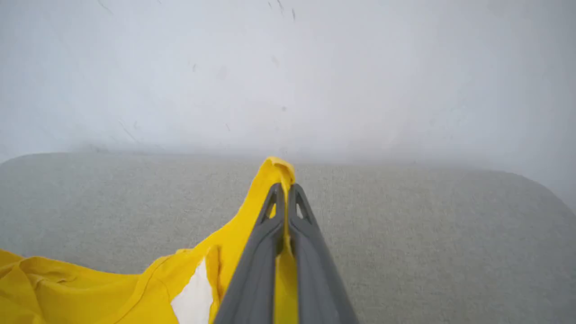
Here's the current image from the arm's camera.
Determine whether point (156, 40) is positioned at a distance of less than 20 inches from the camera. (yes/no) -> Yes
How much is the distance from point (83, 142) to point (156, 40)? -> 16.8 inches
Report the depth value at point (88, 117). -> 20.2 inches
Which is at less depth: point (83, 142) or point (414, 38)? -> Point (414, 38)
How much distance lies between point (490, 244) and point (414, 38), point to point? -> 10.8 inches
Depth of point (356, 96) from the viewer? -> 14.6 inches
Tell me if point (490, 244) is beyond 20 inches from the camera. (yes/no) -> No
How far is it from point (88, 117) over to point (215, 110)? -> 13.1 inches
